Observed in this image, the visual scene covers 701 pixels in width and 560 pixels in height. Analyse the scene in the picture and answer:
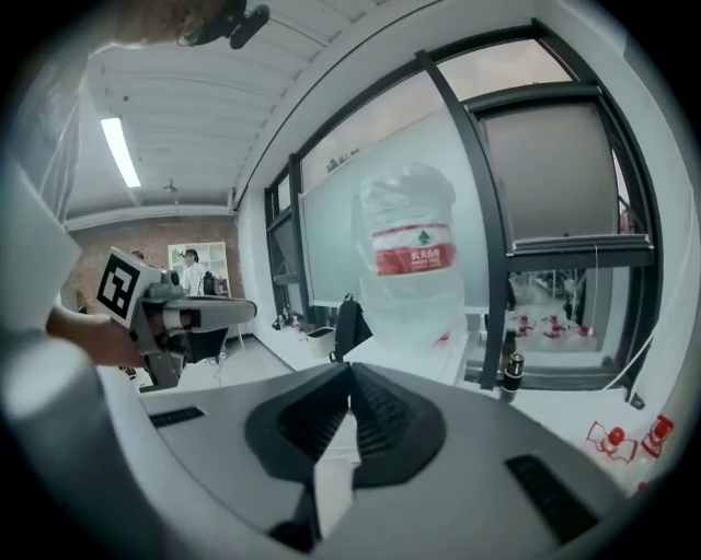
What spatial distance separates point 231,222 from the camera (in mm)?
2777

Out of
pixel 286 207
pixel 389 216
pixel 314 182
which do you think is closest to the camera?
pixel 389 216

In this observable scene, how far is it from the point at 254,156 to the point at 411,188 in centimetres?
248.0

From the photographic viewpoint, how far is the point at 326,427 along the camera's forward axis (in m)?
0.076

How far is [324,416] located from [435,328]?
34.6 cm

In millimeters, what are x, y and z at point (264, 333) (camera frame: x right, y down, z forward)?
(-1385, 808, 2326)

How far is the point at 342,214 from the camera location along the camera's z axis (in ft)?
4.406

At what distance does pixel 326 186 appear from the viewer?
1.428 metres

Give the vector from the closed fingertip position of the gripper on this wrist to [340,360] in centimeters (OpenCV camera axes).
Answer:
(-9.3, 53.6, 104.9)

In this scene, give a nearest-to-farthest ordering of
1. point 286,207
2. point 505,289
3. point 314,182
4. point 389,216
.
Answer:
point 389,216
point 505,289
point 314,182
point 286,207

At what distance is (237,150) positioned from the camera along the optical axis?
1.595m

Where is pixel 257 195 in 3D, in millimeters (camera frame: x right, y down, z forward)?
(-1526, -1377, 2246)

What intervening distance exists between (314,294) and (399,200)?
1611mm

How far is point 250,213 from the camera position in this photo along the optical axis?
2.179 m

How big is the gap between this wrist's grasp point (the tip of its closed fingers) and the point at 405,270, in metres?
0.264

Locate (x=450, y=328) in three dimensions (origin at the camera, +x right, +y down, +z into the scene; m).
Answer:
(0.232, 0.114, 0.354)

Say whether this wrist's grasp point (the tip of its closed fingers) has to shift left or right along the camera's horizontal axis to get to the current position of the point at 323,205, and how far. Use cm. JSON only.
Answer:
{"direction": "left", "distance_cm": 28.1}

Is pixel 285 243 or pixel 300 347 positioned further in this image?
pixel 285 243

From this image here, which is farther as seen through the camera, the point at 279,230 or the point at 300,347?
the point at 279,230

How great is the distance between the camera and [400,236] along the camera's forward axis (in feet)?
1.070

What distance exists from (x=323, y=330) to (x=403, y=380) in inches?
57.09

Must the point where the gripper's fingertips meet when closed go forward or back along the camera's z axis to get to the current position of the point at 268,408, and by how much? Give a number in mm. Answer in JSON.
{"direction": "back", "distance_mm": 57}

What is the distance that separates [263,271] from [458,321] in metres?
2.557

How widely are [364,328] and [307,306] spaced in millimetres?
934

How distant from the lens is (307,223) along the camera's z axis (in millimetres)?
1726

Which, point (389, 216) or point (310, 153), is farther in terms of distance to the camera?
point (310, 153)

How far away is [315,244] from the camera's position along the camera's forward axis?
165.4 centimetres
